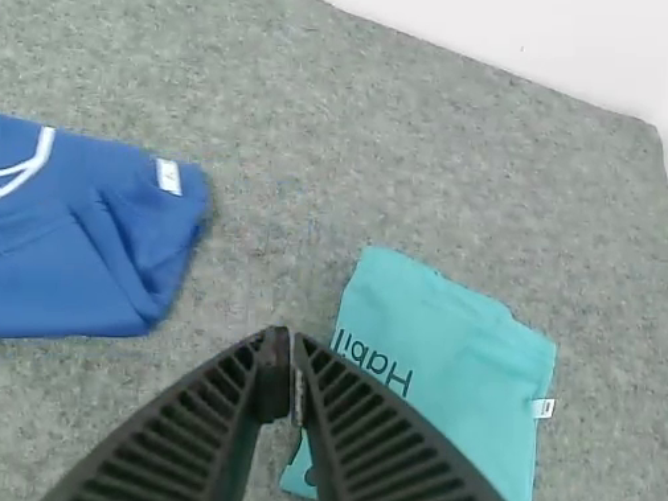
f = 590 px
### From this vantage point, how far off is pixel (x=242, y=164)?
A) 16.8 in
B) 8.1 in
A) 16.8 in

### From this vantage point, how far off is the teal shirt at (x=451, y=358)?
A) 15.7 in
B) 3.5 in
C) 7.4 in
A) 15.7 in

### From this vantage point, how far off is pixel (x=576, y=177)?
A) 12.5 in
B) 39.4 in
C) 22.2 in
C) 22.2 in

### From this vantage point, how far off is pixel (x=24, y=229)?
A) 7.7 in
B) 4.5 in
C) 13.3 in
C) 13.3 in

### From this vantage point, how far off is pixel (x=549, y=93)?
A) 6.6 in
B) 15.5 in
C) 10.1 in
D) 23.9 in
D) 23.9 in

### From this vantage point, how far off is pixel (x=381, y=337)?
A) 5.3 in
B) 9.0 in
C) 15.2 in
C) 15.2 in

